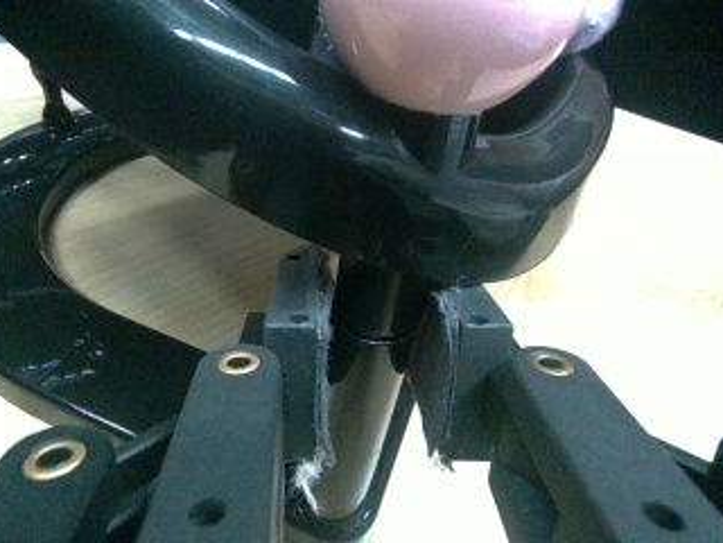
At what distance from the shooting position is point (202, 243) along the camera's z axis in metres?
0.226

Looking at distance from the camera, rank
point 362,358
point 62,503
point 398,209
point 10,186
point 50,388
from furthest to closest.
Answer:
point 10,186 > point 50,388 > point 362,358 > point 398,209 > point 62,503

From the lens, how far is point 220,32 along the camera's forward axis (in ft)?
0.212

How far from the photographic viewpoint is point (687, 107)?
20.44 inches

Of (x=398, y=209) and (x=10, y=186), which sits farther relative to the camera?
(x=10, y=186)

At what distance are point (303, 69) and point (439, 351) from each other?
48mm

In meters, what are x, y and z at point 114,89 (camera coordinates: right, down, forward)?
(-0.035, -0.026, 0.067)

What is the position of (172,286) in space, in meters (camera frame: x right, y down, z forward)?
(-0.079, 0.006, 0.201)

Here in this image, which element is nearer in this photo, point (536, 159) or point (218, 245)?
point (536, 159)

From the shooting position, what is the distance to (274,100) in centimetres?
6.5

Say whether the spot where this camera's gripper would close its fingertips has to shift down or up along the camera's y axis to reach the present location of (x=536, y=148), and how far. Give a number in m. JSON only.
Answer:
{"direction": "up", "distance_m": 0.028}

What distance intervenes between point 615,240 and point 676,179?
5.60 inches

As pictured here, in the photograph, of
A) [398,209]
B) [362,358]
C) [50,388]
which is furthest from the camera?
[50,388]

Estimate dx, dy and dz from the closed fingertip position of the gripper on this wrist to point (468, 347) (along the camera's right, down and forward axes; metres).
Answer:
(0.016, 0.004, -0.037)

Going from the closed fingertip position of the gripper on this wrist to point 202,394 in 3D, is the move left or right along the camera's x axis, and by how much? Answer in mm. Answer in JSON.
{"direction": "left", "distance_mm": 22}

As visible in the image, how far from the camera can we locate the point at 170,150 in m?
0.069

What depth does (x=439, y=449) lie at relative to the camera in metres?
0.083

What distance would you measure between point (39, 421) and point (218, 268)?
0.094 meters

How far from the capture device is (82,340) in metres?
0.150

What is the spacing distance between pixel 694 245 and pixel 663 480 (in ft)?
0.990

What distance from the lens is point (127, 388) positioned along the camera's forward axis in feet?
0.461

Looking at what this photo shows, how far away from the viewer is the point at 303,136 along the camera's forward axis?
0.066m

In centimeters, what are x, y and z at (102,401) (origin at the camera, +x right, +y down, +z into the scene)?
(-7.4, 3.7, 13.3)

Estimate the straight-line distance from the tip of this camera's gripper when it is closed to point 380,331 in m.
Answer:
0.024

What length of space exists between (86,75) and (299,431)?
0.205ft

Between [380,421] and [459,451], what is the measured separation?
22 millimetres

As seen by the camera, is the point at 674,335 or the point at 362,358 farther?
the point at 674,335
